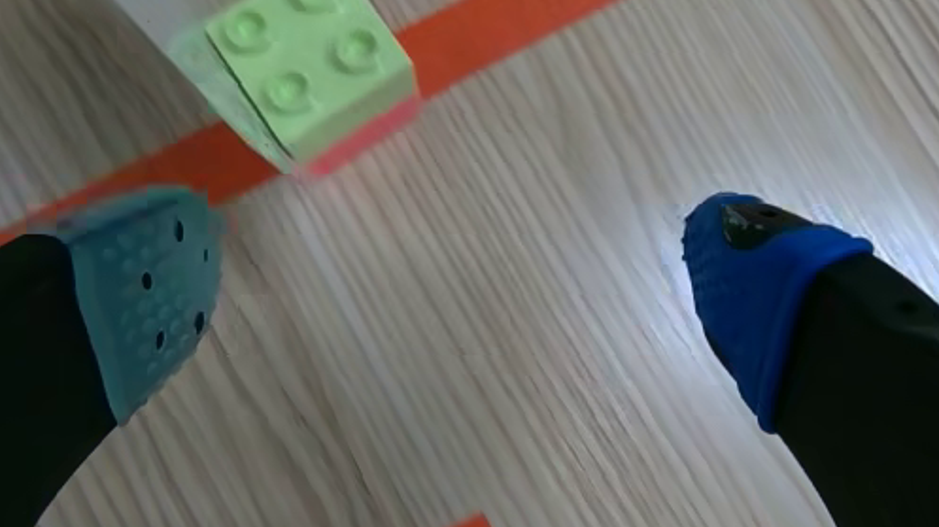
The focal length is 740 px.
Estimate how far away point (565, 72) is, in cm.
19.8
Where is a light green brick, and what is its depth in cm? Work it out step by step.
Location: (307, 53)
Endpoints: (247, 98), (376, 16)
Size in pixels = sqrt((376 - 247)^2 + (98 - 16)^2) = 153 px
True size ≈ 3.1 cm
Distance = focal length * true size / size in pixels = 740 * 3.1 / 153 = 15.0 cm
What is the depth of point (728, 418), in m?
0.186
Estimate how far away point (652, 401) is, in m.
0.186
